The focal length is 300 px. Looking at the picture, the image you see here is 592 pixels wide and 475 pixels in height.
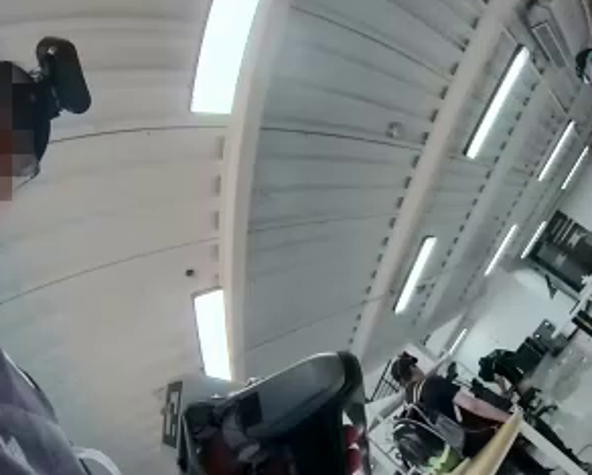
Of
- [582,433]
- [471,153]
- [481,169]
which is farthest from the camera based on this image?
[481,169]

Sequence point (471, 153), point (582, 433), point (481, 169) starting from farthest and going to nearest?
point (481, 169)
point (471, 153)
point (582, 433)

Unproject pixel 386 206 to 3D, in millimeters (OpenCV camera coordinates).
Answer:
(903, -352, 3201)

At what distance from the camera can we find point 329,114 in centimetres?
230.6

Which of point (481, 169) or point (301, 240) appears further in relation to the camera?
point (481, 169)

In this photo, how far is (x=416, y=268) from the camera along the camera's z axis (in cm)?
353.9

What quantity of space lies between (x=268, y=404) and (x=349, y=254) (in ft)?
10.39

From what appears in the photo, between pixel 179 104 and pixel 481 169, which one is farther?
pixel 481 169

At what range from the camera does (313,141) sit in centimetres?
236.2

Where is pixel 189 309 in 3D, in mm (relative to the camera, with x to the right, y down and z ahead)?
(-816, 500, 2411)

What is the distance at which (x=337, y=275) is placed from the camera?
3.33 meters

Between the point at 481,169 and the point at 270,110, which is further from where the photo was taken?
the point at 481,169

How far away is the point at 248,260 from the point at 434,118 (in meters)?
2.17

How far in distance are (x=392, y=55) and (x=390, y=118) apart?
1.708 ft

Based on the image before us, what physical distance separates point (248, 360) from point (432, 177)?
266.8 centimetres

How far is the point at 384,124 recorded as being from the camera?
261.6 cm

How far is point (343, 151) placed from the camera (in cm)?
255.3

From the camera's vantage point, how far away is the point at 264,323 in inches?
119.70

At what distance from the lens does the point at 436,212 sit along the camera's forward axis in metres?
3.78

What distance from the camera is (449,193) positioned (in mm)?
3717

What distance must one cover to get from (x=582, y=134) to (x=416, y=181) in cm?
422.8

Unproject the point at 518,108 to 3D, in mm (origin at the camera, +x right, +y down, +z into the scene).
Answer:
(2753, -1980, 3514)

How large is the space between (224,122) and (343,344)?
10.762 ft
